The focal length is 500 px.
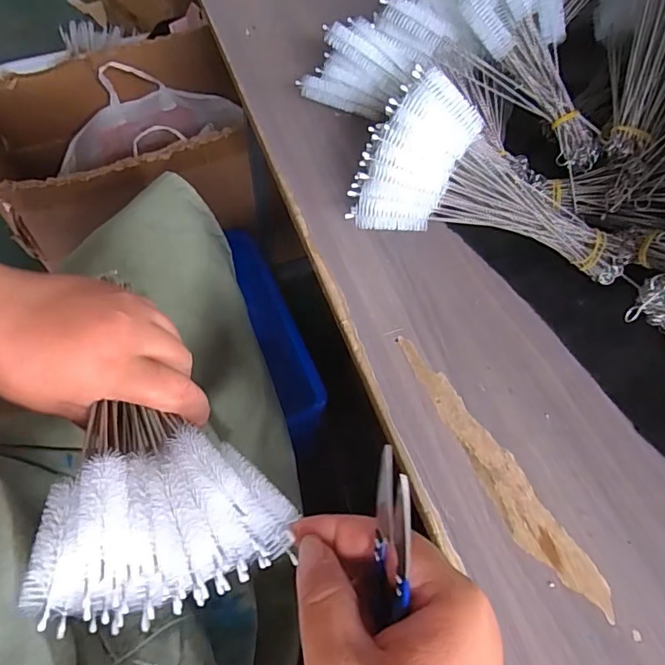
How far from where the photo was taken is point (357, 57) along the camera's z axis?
0.433 m

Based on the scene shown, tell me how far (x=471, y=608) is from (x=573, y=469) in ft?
0.531

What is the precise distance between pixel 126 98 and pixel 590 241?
0.913 metres

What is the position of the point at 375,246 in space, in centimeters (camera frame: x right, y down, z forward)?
(3.5, -7.0, 39.8)

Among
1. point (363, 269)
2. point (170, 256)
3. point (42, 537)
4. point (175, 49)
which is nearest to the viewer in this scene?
point (42, 537)

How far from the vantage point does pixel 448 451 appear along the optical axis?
31.3cm

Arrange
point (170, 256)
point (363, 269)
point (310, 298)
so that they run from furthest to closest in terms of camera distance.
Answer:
point (310, 298) → point (170, 256) → point (363, 269)

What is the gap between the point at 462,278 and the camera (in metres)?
0.382

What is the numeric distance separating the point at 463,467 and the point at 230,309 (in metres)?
0.263

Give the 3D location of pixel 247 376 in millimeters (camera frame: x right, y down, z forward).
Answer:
(-83, 42, 485)

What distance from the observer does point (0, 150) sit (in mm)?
971

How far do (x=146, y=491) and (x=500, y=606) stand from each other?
19.6cm

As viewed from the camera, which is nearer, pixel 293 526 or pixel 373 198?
pixel 293 526

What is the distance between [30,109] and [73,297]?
0.876 metres

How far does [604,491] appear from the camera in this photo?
0.991 feet

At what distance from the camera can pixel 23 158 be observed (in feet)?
3.257

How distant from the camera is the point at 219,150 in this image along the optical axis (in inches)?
32.96

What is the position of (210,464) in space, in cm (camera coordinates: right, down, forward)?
(-5.7, 6.1, 23.3)

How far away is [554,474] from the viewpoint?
308 millimetres

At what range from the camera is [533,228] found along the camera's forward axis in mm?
361

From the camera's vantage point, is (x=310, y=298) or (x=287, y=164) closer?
(x=287, y=164)

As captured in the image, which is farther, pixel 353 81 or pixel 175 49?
pixel 175 49
